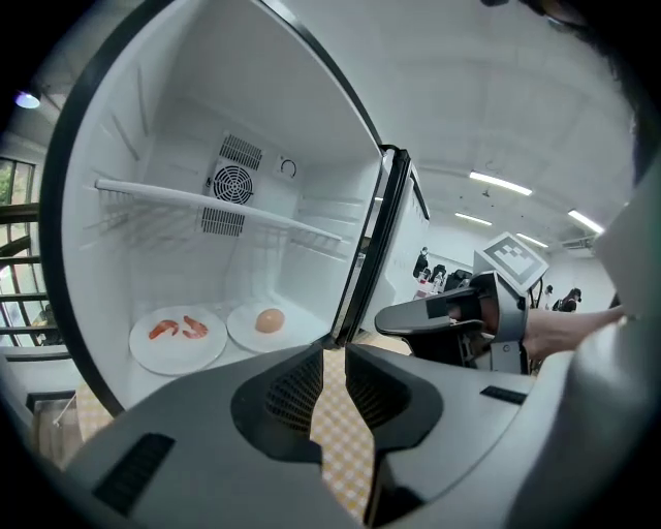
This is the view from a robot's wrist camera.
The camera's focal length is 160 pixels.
the point at (279, 175) distance from viewpoint (centimeters): 34
depth of the point at (210, 236) (centimeters): 27
the point at (208, 146) camera distance (centimeters): 20
depth reading for the point at (265, 147) (centimeters): 28
